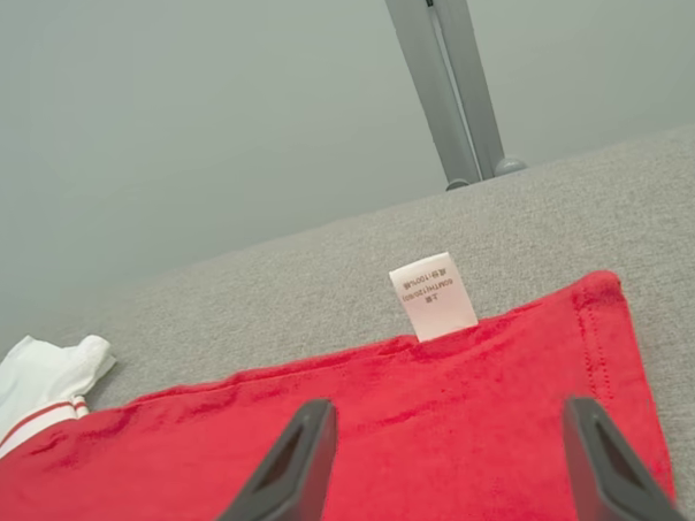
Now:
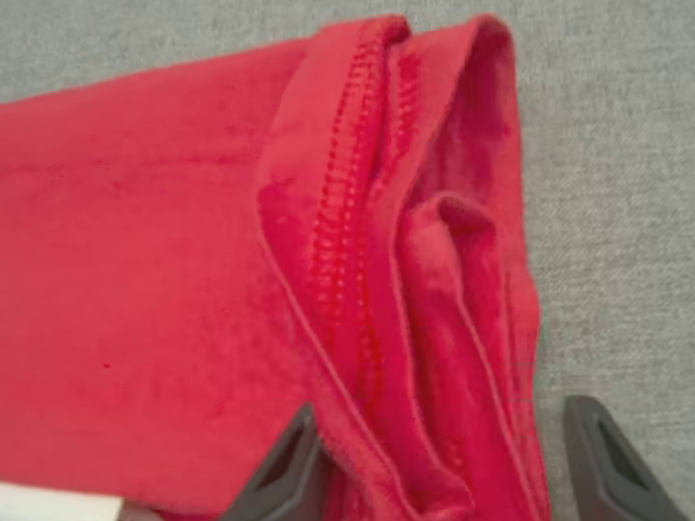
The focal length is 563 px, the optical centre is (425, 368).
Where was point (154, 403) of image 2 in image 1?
out of view
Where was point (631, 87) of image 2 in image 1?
out of view
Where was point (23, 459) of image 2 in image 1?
out of view
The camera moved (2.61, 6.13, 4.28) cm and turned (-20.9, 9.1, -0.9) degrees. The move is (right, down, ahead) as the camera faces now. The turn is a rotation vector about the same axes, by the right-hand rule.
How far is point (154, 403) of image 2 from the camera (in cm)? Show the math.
In image 1: out of view, so can't triangulate
Estimated depth ~ 11.5 cm
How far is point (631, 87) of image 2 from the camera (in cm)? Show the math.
In image 1: out of view, so can't triangulate
Estimated depth ~ 12.1 cm
